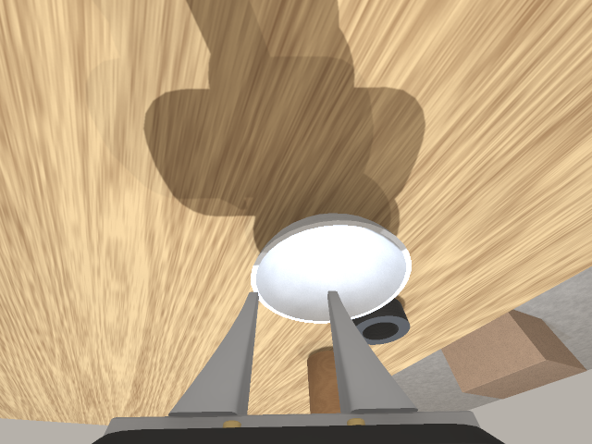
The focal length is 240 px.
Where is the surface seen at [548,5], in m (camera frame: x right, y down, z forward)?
(0.099, -0.085, 0.093)

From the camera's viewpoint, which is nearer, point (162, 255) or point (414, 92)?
point (414, 92)

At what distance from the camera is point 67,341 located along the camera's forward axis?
0.245 m

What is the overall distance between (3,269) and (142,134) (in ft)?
0.560

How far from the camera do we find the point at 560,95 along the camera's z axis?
114 mm

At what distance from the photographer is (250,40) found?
9.7 centimetres

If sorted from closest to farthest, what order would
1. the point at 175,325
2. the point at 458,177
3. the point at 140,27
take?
the point at 140,27, the point at 458,177, the point at 175,325

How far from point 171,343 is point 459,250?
288mm

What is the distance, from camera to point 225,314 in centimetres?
22.3

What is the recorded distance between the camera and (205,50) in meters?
0.099

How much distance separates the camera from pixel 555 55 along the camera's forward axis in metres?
0.104

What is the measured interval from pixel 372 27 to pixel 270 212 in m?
0.102

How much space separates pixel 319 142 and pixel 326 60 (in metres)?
0.036

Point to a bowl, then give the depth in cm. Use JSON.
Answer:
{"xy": [330, 267], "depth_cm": 18.0}

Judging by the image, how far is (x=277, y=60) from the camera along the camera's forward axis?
102 mm

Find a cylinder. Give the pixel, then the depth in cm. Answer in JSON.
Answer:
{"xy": [323, 383], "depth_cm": 25.3}

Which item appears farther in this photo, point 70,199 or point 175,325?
point 175,325

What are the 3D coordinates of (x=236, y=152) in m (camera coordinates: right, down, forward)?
(-0.032, -0.037, 0.126)

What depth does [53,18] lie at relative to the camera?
0.091 metres
